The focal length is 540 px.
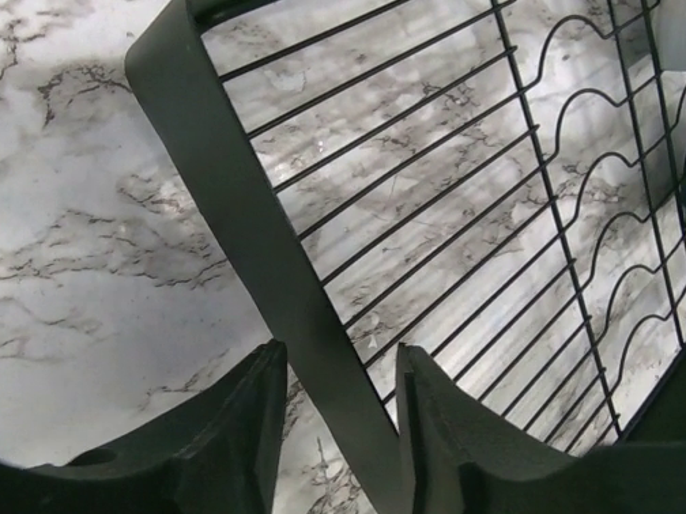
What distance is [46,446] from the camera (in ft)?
0.51

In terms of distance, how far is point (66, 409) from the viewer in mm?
158

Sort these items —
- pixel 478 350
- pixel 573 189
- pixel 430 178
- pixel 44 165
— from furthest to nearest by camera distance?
pixel 573 189 → pixel 478 350 → pixel 430 178 → pixel 44 165

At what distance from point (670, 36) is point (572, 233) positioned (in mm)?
124

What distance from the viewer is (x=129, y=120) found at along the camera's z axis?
16.6 cm

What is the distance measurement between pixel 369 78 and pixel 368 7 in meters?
0.03

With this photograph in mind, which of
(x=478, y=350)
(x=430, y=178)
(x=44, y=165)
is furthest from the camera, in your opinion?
(x=478, y=350)

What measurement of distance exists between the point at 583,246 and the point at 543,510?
0.30 metres

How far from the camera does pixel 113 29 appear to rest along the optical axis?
16.3cm

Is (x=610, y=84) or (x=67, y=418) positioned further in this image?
(x=610, y=84)

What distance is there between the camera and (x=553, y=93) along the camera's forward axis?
28.8 centimetres

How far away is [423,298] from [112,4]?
0.523 feet

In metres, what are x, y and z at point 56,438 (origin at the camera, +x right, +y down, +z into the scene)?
(-0.085, 0.054, 0.157)

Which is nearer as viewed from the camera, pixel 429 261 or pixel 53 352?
pixel 53 352

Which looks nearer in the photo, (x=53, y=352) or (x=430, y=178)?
(x=53, y=352)

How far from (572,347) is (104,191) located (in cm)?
26.7

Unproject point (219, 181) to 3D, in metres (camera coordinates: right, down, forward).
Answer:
(-0.034, -0.020, 0.149)

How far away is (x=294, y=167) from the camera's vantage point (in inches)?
7.87

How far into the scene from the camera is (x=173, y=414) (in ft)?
0.30

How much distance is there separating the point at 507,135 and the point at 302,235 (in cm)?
12.9

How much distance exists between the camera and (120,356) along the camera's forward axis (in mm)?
167

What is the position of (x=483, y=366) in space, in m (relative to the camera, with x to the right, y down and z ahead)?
(0.072, 0.056, 0.266)

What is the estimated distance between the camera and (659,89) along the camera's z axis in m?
0.35
